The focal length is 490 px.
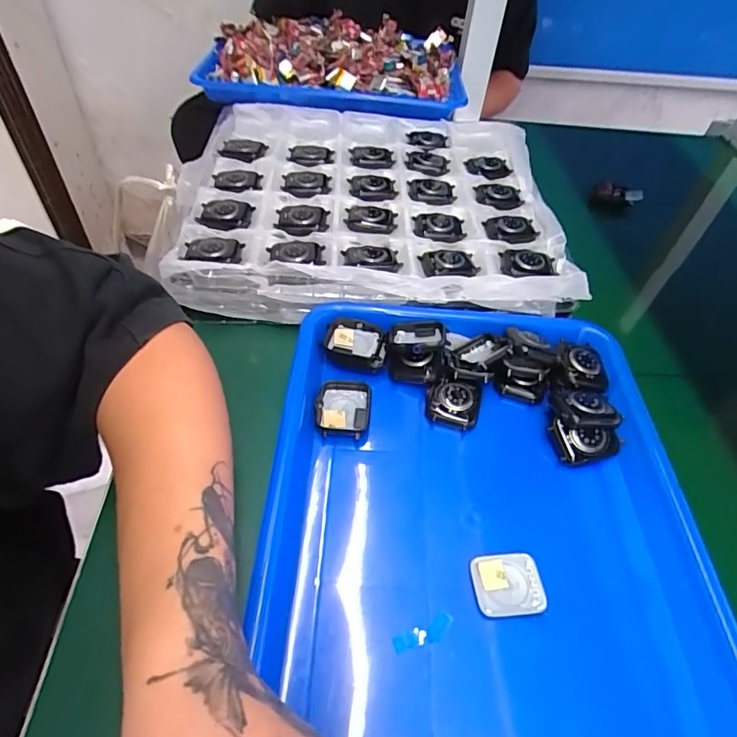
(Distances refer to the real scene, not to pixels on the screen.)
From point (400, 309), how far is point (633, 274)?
0.672 metres

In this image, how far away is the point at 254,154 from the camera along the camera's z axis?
525 millimetres

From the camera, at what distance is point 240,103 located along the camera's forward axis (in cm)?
57.9

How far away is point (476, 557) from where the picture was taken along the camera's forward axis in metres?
0.287

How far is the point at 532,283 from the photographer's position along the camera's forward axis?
39.7 centimetres

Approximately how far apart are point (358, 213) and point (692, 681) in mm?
409

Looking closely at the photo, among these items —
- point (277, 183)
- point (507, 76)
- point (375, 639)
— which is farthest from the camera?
point (507, 76)

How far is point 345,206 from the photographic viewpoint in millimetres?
461

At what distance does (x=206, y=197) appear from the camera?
45.2 centimetres

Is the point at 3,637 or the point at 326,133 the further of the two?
the point at 326,133

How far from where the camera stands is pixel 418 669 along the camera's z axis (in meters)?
0.254

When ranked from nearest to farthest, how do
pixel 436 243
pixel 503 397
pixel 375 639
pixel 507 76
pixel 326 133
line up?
pixel 375 639 < pixel 503 397 < pixel 436 243 < pixel 326 133 < pixel 507 76

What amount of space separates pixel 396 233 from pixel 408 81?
0.262 metres

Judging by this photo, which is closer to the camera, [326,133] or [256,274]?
[256,274]

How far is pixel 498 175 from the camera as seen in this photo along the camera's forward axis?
1.686 ft

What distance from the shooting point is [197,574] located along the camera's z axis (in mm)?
175

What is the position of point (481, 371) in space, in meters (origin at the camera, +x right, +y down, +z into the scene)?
(0.083, 0.002, 0.359)

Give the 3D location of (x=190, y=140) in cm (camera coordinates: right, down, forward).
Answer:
(-31.4, -40.1, 86.1)

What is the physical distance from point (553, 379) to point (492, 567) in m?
0.147

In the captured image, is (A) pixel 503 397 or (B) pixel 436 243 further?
(B) pixel 436 243

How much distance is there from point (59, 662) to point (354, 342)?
10.39 inches

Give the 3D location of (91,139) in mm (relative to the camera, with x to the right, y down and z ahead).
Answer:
(-740, -612, 1306)

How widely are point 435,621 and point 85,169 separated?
139.0 cm
